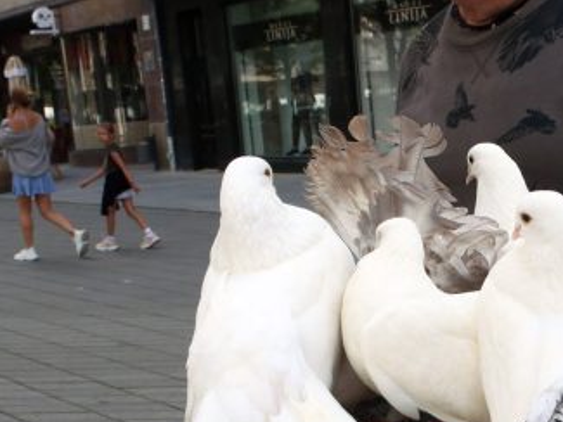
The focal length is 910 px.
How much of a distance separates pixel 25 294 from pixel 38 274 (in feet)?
3.45

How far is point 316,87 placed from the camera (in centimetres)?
1575

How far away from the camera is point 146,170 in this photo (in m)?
19.5

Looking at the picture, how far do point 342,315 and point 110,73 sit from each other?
65.2ft

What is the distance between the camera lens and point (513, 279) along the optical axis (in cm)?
113

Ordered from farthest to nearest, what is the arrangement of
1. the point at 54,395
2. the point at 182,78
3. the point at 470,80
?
the point at 182,78, the point at 54,395, the point at 470,80

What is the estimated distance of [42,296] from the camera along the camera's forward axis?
8.23 m

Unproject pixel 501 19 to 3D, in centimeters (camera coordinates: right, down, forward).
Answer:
(41, -36, 168)

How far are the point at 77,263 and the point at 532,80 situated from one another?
8.67 m

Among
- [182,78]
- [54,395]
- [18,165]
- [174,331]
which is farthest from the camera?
[182,78]

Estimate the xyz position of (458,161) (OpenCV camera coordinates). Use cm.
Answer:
(33, -9, 171)

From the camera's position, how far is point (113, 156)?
10.2 meters

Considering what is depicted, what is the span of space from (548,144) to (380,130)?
293mm

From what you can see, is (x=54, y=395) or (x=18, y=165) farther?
(x=18, y=165)

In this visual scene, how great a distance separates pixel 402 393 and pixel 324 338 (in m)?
0.14

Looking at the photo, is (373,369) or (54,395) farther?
(54,395)

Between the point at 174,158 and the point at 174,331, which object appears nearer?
the point at 174,331

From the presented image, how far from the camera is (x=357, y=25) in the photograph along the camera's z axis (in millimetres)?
14796

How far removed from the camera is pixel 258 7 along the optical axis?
16.7 metres

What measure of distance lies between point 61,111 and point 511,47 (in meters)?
22.6

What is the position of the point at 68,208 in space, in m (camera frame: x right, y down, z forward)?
(-3.33, -0.04, 15.32)

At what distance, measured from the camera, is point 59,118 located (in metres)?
23.5

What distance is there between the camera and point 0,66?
27.0 meters
